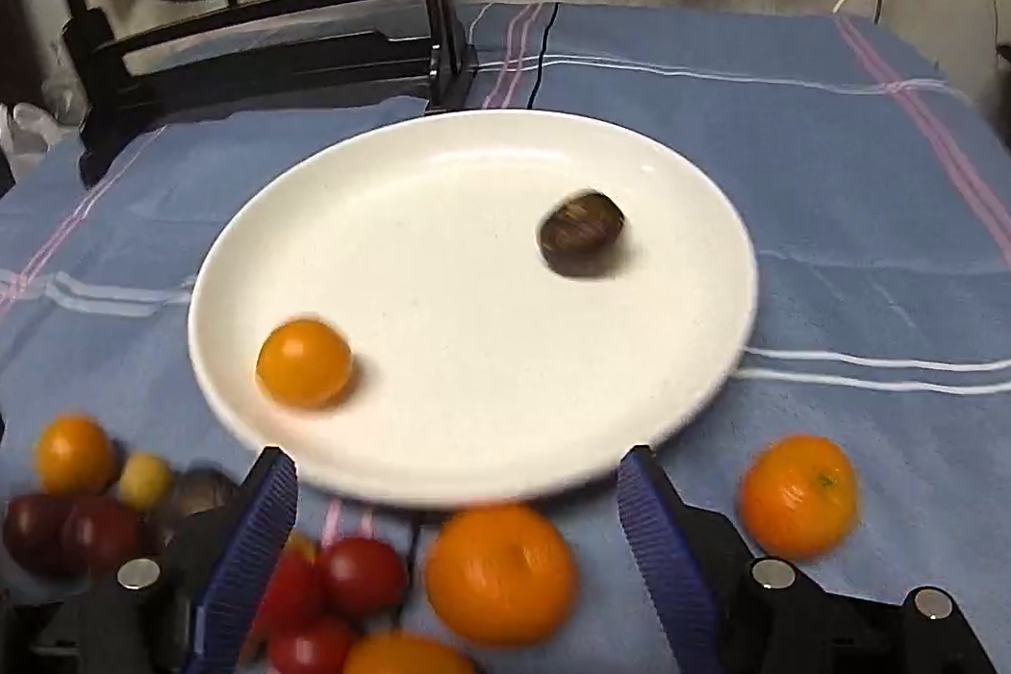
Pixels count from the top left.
Q: Is it the small orange tomato at (303,368) or the small orange fruit at (800,485) that's closer to the camera?
A: small orange fruit
Q: width check, the small orange tomato at (303,368) vs 2 inches: is it wider
A: No
Q: Along the viewing direction, how far away is the white plate at (506,381) (inches)? Just the number.
A: 9
